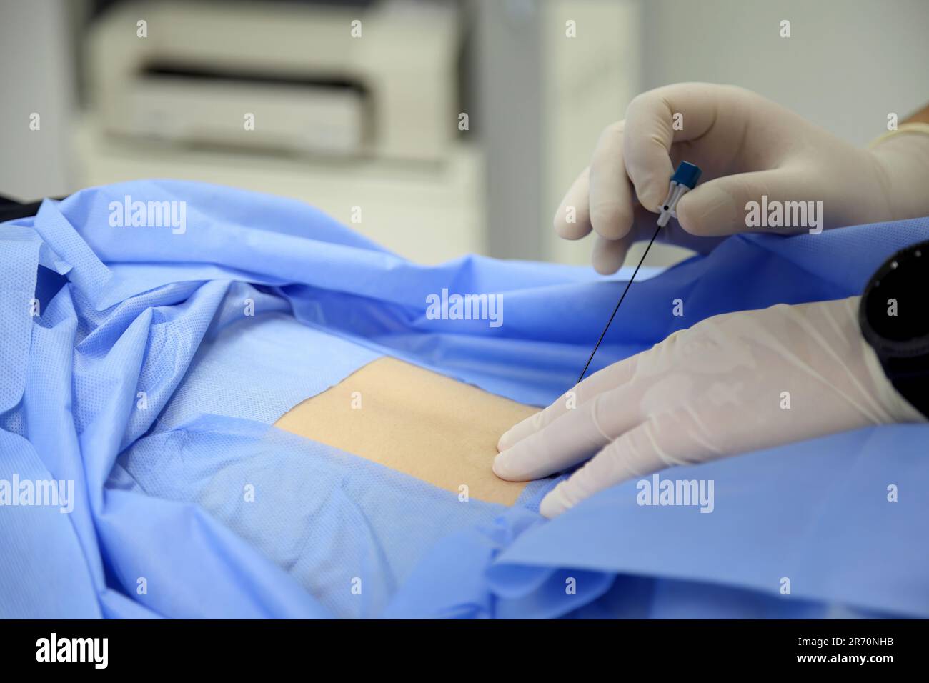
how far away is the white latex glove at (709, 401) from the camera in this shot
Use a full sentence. The z-distance from the camera to the white latex glove at (709, 401) is 22.1 inches.
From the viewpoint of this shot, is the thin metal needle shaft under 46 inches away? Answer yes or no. yes
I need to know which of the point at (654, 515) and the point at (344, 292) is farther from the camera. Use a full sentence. From the camera's viewpoint, the farther of the point at (654, 515) and the point at (344, 292) is the point at (344, 292).
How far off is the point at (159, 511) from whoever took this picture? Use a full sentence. From where the picture was taken, the point at (159, 511) is about 21.1 inches away.
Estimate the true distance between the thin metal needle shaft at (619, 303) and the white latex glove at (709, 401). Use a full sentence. Measured point to point, the thin metal needle shaft at (619, 303) and the white latex glove at (709, 401) are 4.3 inches apart.
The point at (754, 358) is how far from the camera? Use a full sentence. The distance between the lens and the point at (754, 358) is 22.8 inches.
